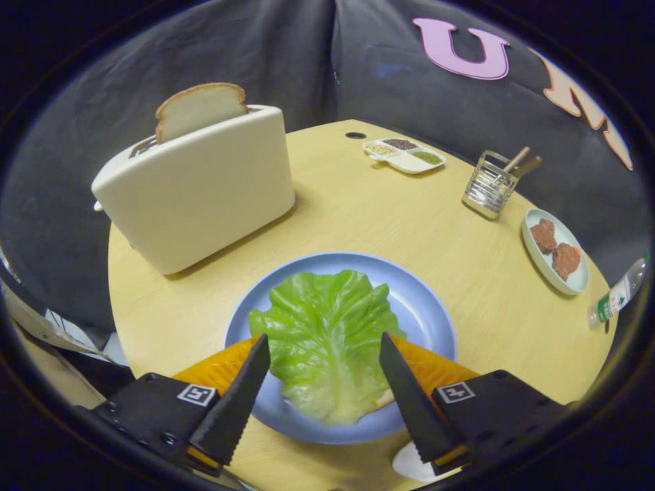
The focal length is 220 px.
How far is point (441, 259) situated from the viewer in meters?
0.257

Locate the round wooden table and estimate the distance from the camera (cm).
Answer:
(365, 218), 30.1 cm

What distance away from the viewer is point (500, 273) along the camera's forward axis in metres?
0.240

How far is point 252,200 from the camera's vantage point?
23.3 centimetres

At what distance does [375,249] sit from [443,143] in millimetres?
507

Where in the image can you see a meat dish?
(560, 252)

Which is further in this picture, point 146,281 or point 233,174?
point 146,281

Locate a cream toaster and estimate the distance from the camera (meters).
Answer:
(198, 191), 0.178 meters

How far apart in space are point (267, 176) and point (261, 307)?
154 millimetres

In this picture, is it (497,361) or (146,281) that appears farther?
(146,281)

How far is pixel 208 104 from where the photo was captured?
137 mm

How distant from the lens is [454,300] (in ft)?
0.715

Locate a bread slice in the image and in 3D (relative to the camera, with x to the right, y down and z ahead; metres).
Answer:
(200,109), at (-0.111, -0.138, 0.135)

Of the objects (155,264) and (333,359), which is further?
(155,264)

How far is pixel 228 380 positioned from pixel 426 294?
0.177 m

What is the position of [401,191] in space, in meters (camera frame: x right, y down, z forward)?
(0.122, -0.103, 0.347)

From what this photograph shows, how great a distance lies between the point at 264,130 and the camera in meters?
0.181

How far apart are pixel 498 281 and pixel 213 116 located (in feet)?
1.277

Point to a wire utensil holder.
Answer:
[491,187]

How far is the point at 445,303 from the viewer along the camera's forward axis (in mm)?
216

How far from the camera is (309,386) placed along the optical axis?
12.7 centimetres

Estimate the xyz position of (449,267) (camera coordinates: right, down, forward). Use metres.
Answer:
(0.153, 0.030, 0.249)

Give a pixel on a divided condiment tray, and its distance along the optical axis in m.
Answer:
(406, 155), 0.405 m
